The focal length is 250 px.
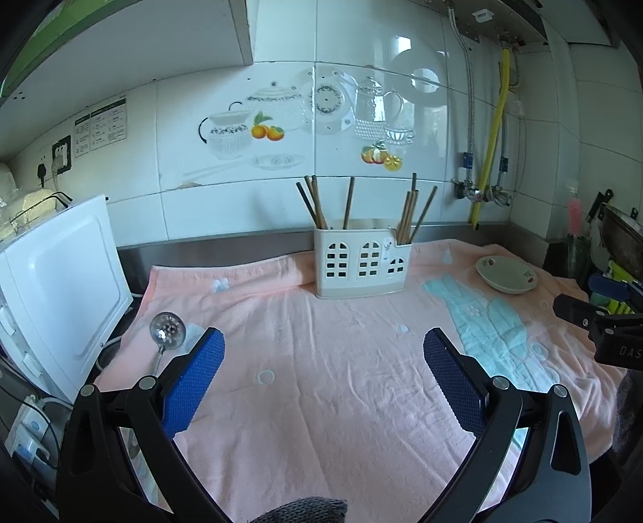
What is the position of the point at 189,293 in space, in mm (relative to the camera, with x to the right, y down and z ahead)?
(-284, 69, 467)

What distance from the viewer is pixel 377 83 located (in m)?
0.42

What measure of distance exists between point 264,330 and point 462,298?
41.5cm

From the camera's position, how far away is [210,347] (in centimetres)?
9.3

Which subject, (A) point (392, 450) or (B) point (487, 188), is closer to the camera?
(A) point (392, 450)

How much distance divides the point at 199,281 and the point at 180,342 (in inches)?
6.51

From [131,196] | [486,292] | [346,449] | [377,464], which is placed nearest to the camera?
[377,464]

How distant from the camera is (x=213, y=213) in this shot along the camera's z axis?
0.47 m

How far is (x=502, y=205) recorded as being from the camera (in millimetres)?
558

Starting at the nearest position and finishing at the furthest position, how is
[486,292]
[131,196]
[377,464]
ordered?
[377,464], [131,196], [486,292]

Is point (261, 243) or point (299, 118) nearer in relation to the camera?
point (299, 118)

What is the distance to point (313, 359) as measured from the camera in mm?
341

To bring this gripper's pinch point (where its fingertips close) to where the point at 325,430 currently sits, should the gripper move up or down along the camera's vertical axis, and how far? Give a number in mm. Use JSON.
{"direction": "down", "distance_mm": 160}

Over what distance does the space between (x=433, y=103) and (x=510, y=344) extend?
54.3cm

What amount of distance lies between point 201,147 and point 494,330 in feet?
2.18

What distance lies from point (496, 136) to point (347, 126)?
1.293 ft

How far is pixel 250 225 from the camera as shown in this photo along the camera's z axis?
0.50 m

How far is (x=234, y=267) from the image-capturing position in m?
0.49

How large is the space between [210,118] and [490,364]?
659 mm

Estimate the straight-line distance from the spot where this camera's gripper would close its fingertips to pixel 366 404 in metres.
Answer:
0.21

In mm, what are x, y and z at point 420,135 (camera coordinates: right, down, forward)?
(222, -288, 489)

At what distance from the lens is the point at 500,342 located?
34.1 cm

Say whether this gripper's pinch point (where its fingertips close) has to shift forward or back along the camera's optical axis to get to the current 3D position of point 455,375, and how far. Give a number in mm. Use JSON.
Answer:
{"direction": "back", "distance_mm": 57}

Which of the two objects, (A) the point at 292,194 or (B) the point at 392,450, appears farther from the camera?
(A) the point at 292,194

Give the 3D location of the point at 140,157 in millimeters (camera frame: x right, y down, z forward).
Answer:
(-382, -213, 378)

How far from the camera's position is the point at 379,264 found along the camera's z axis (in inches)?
18.54

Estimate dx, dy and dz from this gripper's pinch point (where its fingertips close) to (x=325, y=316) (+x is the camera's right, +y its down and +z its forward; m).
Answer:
(0.003, 0.065, 0.305)
